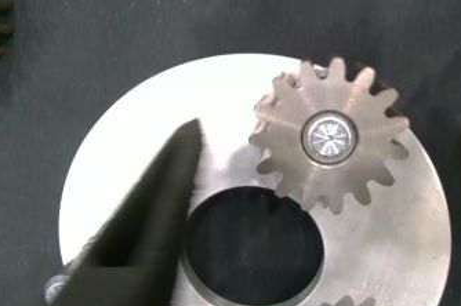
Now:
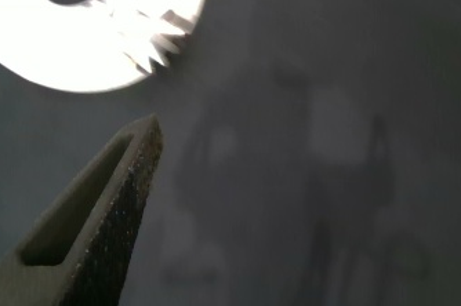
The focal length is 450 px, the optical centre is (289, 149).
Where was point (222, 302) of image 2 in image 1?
out of view
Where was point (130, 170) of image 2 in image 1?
on the gripper
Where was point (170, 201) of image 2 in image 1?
out of view
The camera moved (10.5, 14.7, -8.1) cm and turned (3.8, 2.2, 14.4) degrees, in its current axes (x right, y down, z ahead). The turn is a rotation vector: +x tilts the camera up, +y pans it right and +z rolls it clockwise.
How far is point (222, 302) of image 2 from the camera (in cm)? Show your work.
Same point in image 1: out of view, so can't triangulate
Estimated depth ~ 27.7 cm
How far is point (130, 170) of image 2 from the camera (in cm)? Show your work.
Same point in image 1: it moves with the camera, so can't triangulate
Estimated depth ~ 10.1 cm
